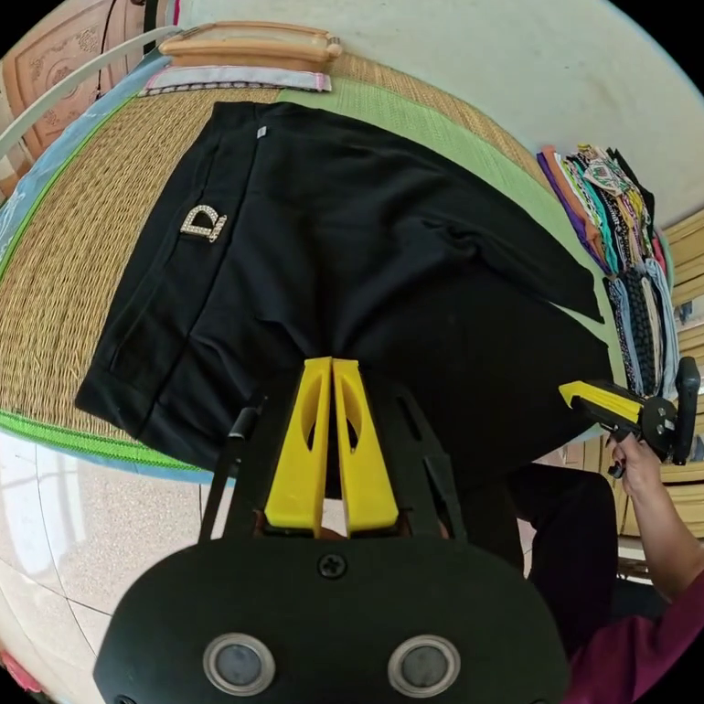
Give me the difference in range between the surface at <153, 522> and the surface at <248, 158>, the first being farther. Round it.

0.26 meters

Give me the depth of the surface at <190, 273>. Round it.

0.20 meters

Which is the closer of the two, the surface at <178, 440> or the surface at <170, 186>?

the surface at <178, 440>

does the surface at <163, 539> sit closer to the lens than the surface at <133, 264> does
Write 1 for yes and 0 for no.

0

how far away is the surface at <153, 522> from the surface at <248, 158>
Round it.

0.90 meters

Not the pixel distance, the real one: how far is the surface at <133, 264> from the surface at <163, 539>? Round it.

0.79 meters

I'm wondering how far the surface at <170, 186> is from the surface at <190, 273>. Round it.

0.14 meters

